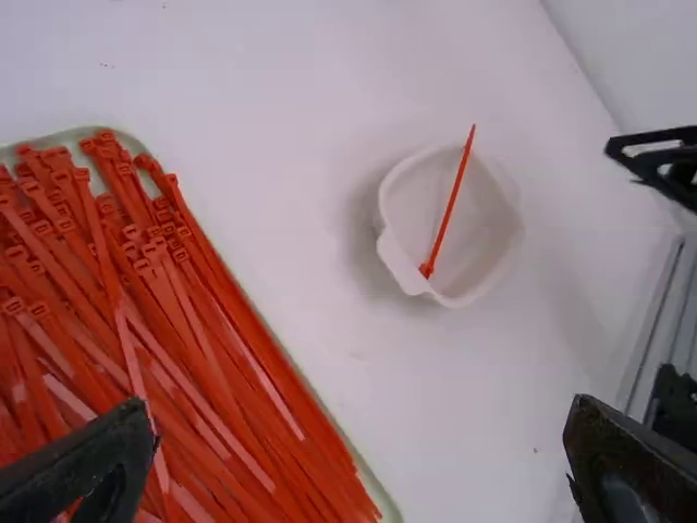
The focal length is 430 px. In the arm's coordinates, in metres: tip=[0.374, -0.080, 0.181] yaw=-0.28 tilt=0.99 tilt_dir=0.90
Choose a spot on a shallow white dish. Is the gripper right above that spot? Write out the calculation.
Shallow white dish: pixel (480, 247)
Where the gripper would land: (192, 442)
Offset right in the picture ~ 0.281 m
Offset up in the picture ~ 0.207 m
Picture right, in the arm's axes = (cos(yaw), sin(yaw)) = (cos(-0.28), sin(-0.28)) = (0.961, -0.276)
Picture up, in the arm's axes = (-sin(yaw), cos(yaw)) = (0.276, 0.961)
Move = offset right * picture right + offset up * picture up = 0.281 * (0.961, -0.276) + 0.207 * (0.276, 0.961) = (0.327, 0.121) m
New position = tip + move = (0.374, -0.080) + (0.327, 0.121) = (0.701, 0.041) m
Distance to move = sqrt(0.327**2 + 0.121**2) = 0.349 m
Lined up (within 0.02 m)? 0.349 >= 0.02, so no
